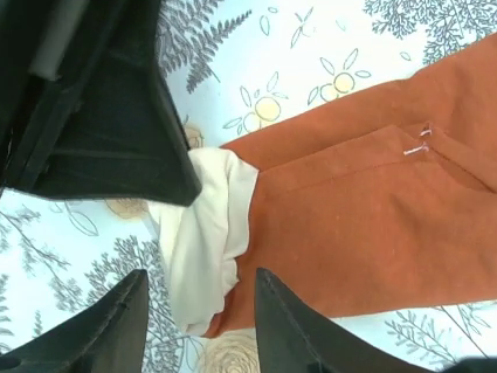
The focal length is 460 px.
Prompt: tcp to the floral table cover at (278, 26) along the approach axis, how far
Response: ~133 mm

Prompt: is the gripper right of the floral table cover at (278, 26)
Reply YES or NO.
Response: NO

